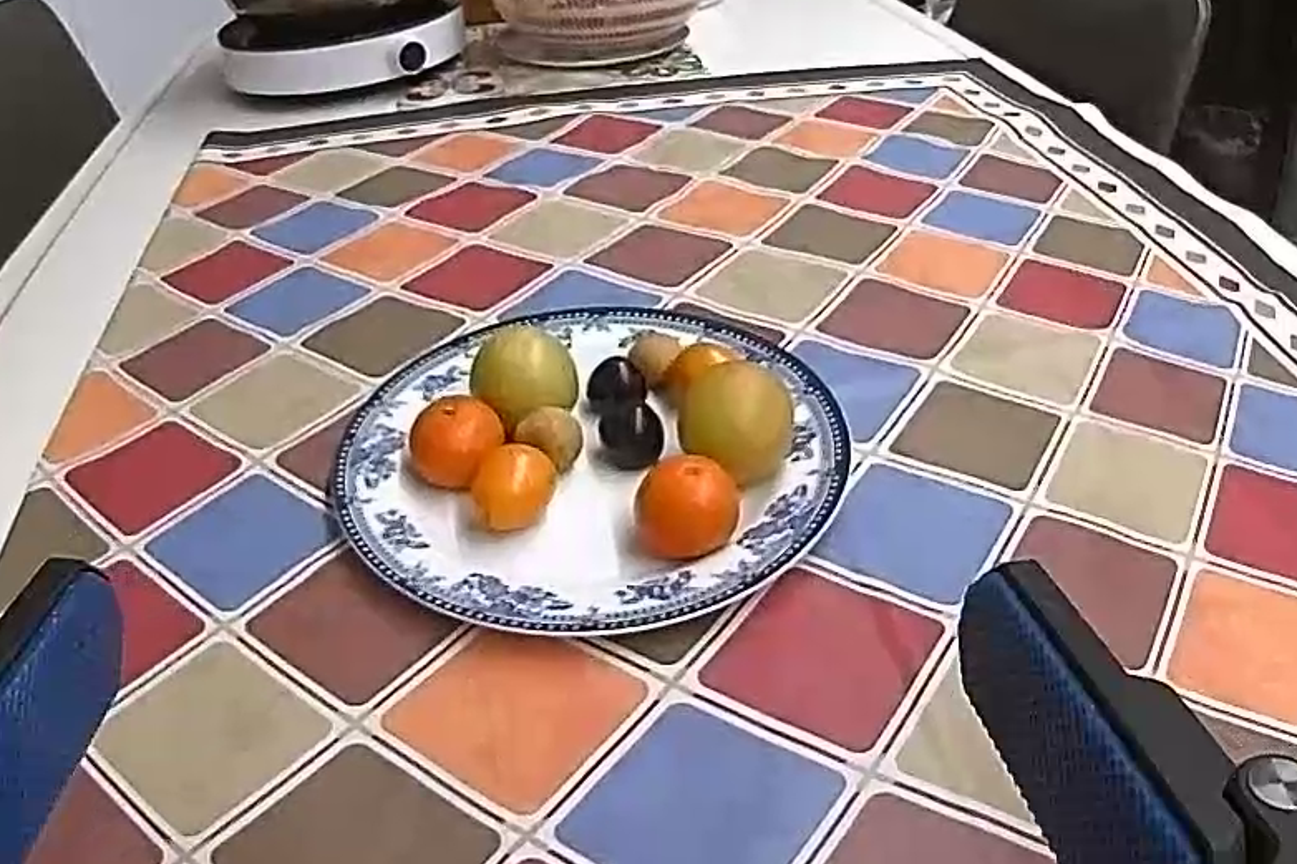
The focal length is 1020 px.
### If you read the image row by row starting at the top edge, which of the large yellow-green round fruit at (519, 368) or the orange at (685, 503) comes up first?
the large yellow-green round fruit

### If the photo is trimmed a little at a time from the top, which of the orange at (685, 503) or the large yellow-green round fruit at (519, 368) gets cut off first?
the large yellow-green round fruit

